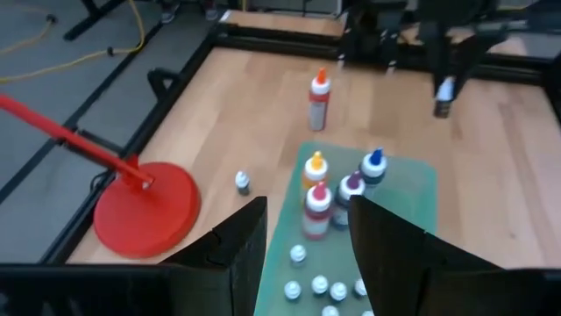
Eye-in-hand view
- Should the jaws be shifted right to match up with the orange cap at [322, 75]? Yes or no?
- yes
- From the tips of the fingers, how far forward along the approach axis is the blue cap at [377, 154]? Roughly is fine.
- 226 mm
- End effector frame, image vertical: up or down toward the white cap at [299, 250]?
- down
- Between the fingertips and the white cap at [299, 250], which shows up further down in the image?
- the white cap at [299, 250]
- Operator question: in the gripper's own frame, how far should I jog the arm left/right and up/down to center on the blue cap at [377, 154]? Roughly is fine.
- right: 102 mm, then down: 54 mm
